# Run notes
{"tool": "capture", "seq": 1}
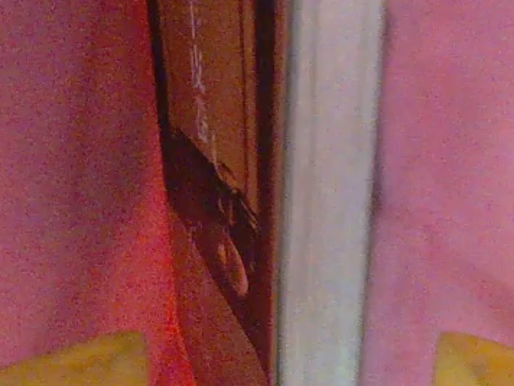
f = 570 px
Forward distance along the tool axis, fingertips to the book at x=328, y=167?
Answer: 25 millimeters
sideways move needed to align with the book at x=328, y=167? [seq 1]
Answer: right 7 millimeters
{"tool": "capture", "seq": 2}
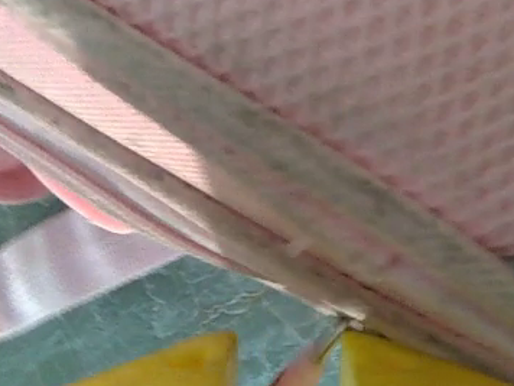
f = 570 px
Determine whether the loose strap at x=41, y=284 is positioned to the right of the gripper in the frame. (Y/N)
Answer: N
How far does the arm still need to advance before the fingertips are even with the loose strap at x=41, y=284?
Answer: 68 millimeters
